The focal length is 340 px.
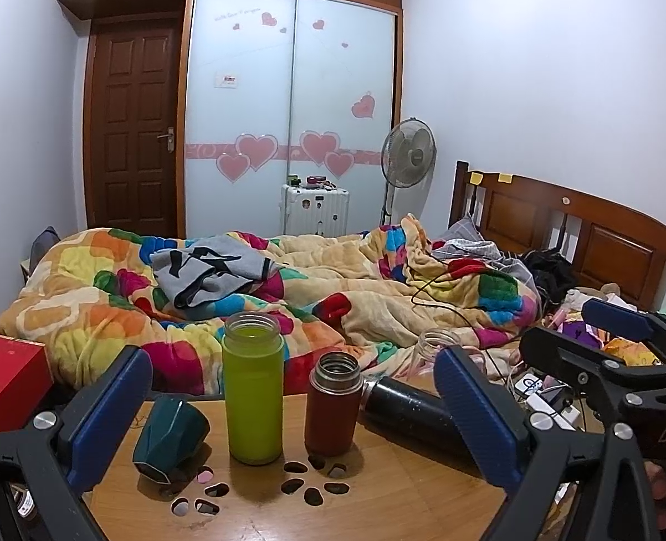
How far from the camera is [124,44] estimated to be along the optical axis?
1.902 meters

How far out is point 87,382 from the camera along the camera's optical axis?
0.490m

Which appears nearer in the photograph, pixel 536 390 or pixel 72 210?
pixel 536 390

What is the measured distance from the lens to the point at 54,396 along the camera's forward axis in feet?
1.526

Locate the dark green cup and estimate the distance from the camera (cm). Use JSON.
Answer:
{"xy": [169, 438], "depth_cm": 28.9}

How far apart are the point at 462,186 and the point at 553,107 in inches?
28.11

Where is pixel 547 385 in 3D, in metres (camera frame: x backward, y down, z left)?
(-0.724, 0.301, -0.564)

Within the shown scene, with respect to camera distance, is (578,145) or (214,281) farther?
(578,145)

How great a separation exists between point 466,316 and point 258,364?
0.747 metres

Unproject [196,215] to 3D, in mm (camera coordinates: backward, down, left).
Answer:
(-2123, -363, 907)

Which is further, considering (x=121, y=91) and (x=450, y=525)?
(x=121, y=91)

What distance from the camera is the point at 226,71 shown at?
184.2 cm

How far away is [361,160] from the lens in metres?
2.356

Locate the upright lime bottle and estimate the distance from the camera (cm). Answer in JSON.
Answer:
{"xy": [251, 386], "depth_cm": 30.5}

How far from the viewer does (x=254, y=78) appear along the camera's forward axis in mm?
1918

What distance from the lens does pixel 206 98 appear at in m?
1.868

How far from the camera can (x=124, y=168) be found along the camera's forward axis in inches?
90.32

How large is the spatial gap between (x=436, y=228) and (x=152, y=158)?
220.7cm

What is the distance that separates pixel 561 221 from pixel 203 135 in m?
2.064
